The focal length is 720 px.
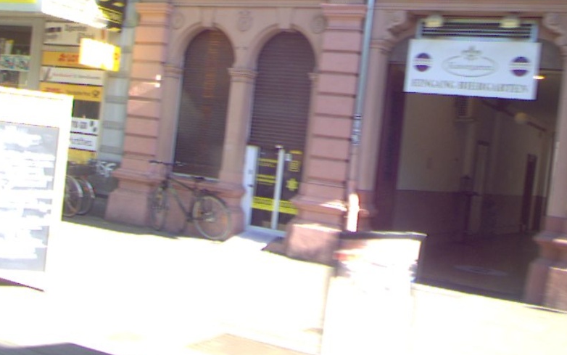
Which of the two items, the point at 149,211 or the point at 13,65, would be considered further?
the point at 13,65

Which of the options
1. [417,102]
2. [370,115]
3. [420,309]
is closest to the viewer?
[420,309]

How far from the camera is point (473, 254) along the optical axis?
13.7m

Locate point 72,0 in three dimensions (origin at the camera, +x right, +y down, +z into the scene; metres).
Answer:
(-3.36, -2.71, 11.53)

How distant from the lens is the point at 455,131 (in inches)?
608

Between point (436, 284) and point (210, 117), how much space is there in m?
4.74

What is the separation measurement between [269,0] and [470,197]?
7.44 meters

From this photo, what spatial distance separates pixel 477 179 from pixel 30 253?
12.5 meters

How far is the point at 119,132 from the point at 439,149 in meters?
6.39

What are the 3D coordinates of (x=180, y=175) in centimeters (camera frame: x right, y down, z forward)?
(-173, -4, 1226)

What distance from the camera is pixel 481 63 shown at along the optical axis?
993cm

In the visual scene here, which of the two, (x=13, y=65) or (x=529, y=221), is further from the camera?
(x=529, y=221)

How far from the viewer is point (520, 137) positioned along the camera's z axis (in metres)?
20.8

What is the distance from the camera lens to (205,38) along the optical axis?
12.1m

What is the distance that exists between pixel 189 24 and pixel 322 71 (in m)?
2.70

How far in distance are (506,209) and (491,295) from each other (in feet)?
38.4

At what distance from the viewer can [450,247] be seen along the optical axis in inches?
578

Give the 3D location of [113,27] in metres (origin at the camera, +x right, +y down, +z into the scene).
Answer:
(-2.93, -2.49, 12.47)

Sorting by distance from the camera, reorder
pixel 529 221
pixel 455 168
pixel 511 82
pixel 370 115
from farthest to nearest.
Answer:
pixel 529 221
pixel 455 168
pixel 370 115
pixel 511 82

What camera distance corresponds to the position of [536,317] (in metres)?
8.00

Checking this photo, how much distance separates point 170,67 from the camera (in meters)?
12.1

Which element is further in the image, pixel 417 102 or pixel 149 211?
pixel 417 102

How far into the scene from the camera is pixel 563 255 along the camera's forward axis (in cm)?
900
